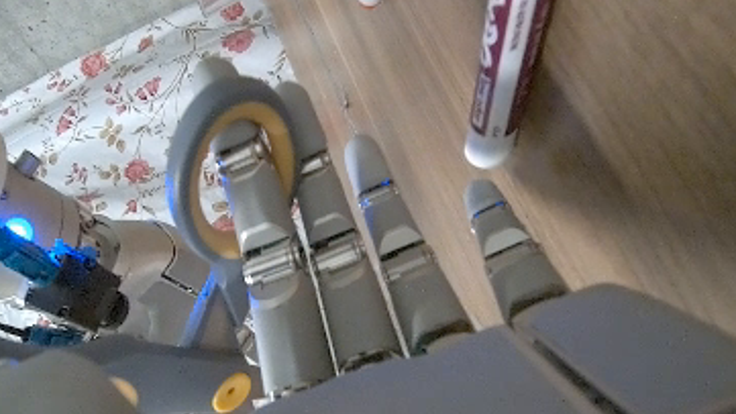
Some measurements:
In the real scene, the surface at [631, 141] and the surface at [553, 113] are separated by 1.2 inches, point to point.
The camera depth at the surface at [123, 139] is 33.2 inches.
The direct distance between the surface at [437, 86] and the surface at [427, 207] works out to 4.0 inches.
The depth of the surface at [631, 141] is 5.4 inches.
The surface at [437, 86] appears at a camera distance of 9.8 inches.
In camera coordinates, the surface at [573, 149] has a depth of 6.3 inches.
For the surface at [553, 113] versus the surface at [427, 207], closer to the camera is the surface at [553, 113].
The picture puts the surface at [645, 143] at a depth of 5.2 inches.
